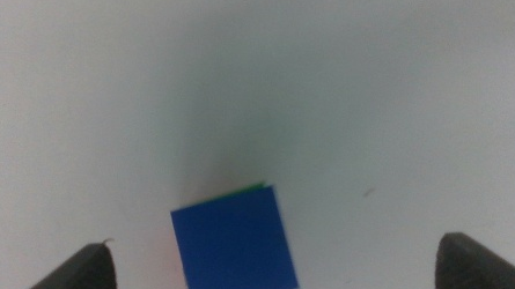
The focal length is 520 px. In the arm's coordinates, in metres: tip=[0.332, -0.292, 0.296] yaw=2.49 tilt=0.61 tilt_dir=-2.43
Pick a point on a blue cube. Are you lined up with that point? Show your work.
Blue cube: pixel (234, 252)
Going straight down, the gripper lands at: (235, 263)
Offset right in the picture ≈ 0.000 m
Offset up in the picture ≈ 0.005 m
Picture right, in the arm's axes = (cos(yaw), sin(yaw)) = (cos(2.49), sin(2.49)) = (-0.795, 0.606)
Picture up, in the arm's axes = (-sin(yaw), cos(yaw)) = (-0.606, -0.795)
Move = offset right * picture right + offset up * picture up = 0.000 * (-0.795, 0.606) + 0.005 * (-0.606, -0.795) = (-0.003, -0.004) m
New position = tip + move = (0.332, -0.292) + (-0.003, -0.004) = (0.329, -0.296) m
Distance to move = sqrt((-0.003)^2 + (-0.004)^2) = 0.005 m
Lined up (within 0.02 m)? 0.005 < 0.02, so yes
